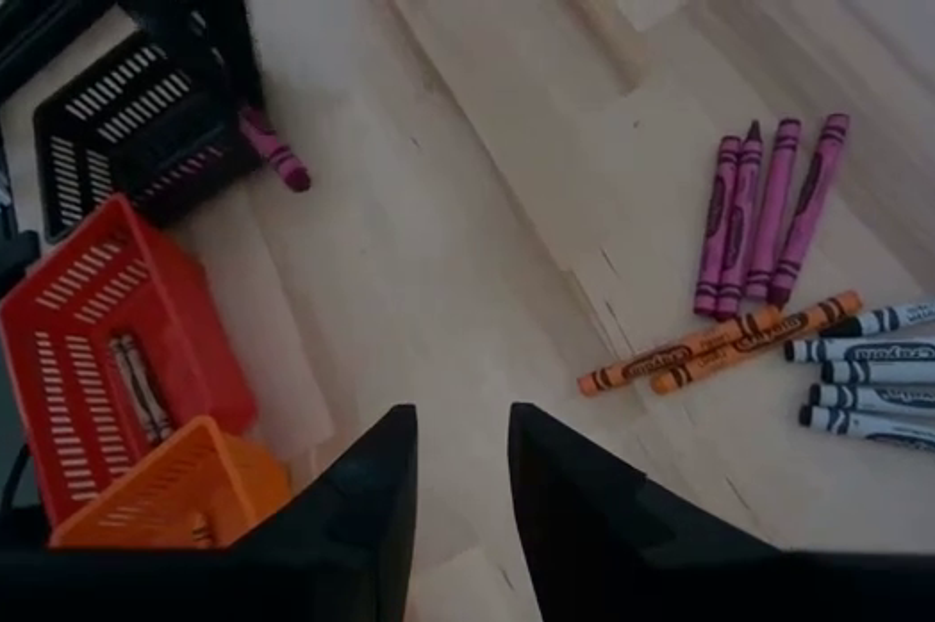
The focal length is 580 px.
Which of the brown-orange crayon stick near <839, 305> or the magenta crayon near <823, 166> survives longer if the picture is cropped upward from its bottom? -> the magenta crayon
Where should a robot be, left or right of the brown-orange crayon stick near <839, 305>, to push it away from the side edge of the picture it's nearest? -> right
